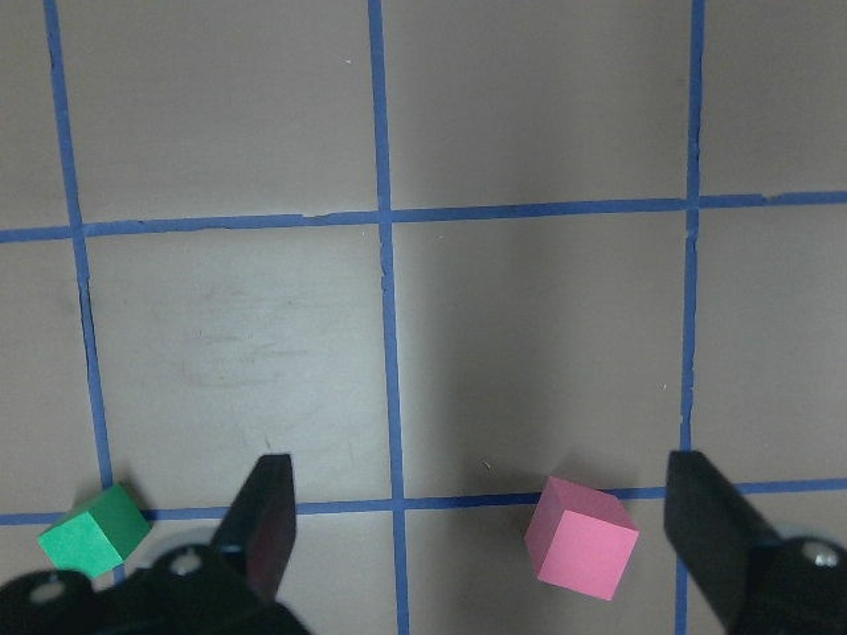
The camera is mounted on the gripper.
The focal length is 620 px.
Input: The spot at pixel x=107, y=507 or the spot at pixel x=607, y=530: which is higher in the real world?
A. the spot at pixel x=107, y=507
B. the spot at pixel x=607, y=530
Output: B
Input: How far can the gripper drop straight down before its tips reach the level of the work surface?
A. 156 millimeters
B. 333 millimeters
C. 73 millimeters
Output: B
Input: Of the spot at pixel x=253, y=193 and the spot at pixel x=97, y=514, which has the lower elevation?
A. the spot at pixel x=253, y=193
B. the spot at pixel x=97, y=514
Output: A
